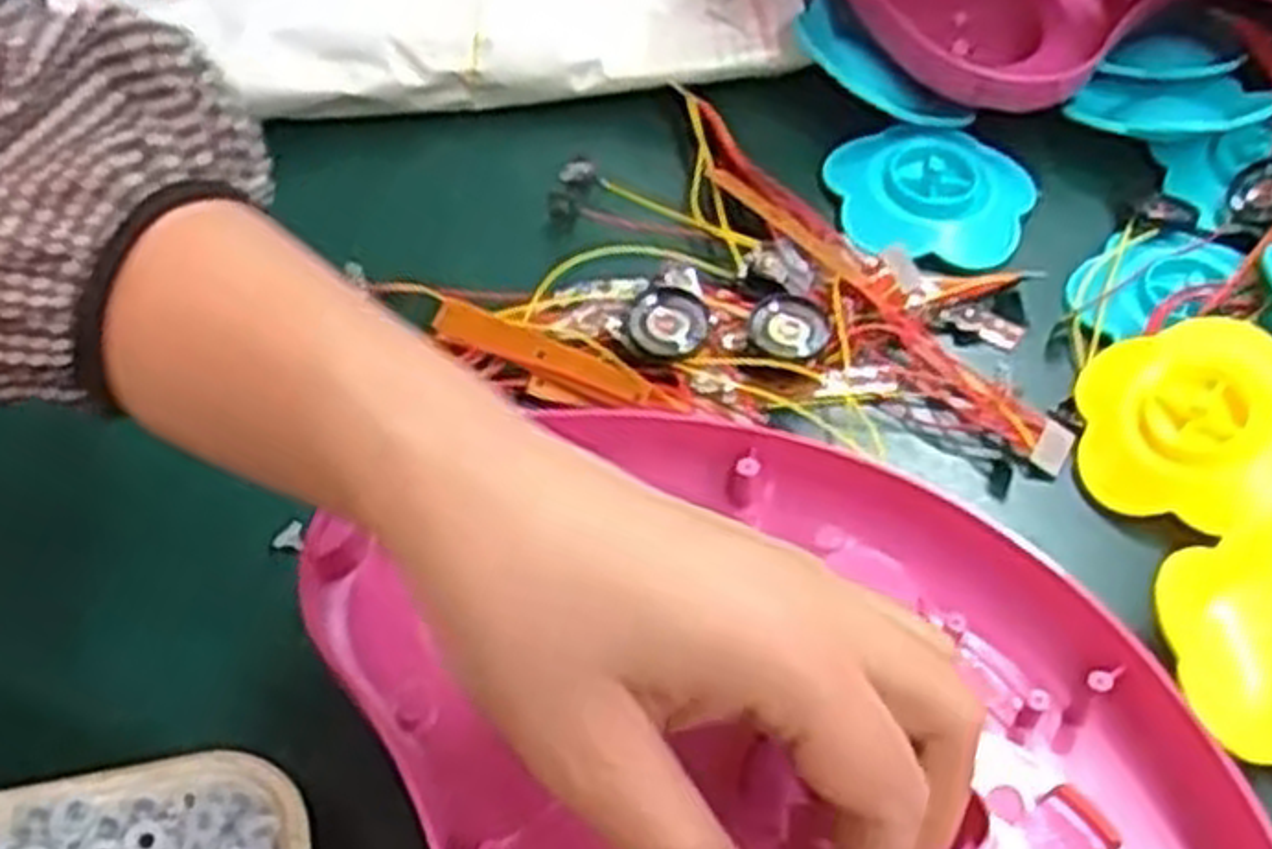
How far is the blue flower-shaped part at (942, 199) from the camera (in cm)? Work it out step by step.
Edges: (821, 169), (1031, 213)
Real size ≈ 8.2 cm
Size in the image = √((1031 − 821)² + (213 − 169)²) = 215 px
Focal length ≈ 1330 px
Depth = focal length × real size ÷ size in the image = 1330 × 8.2 ÷ 215 = 50.7 cm
